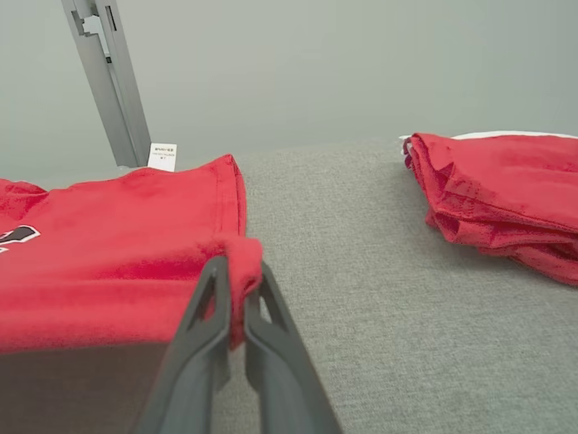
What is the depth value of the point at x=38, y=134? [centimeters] 66.7 cm.
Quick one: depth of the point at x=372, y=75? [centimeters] 72.0 cm.
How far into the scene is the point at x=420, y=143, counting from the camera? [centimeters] 32.1 cm.
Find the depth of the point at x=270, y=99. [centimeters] 71.1 cm.
